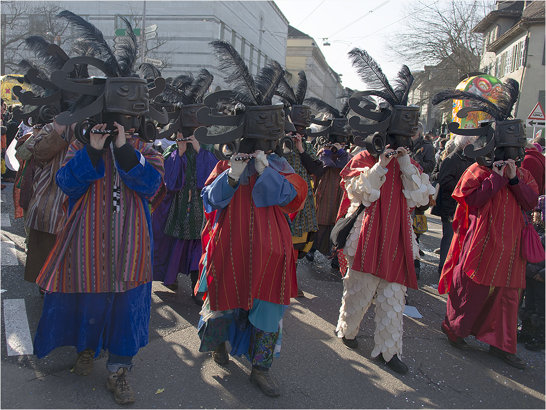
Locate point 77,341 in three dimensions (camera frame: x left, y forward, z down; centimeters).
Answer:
(127, 286, 89)

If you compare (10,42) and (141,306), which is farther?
(10,42)

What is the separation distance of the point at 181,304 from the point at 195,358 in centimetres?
110

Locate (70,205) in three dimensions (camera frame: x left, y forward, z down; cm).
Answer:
(131, 283, 1)

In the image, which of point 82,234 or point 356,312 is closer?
point 82,234

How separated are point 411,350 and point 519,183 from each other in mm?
1692

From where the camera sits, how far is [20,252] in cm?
562

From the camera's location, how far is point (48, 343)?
2791 millimetres

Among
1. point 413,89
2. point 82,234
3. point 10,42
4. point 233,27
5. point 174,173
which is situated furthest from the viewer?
point 233,27

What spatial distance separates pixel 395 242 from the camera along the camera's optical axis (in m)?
3.52

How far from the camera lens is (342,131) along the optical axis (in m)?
5.86

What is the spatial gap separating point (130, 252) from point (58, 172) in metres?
0.65

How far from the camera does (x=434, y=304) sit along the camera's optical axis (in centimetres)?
502

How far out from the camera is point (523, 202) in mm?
3691

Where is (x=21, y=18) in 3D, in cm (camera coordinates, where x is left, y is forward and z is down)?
(1069, 1862, -790)

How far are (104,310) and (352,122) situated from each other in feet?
7.64

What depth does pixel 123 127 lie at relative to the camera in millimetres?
2693

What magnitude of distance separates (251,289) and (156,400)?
0.92 m

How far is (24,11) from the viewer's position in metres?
18.8

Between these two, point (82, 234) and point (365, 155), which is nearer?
point (82, 234)

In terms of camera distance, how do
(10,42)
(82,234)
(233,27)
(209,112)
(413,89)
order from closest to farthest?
(82,234), (209,112), (413,89), (10,42), (233,27)

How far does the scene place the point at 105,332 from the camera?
287cm

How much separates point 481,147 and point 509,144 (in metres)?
0.21
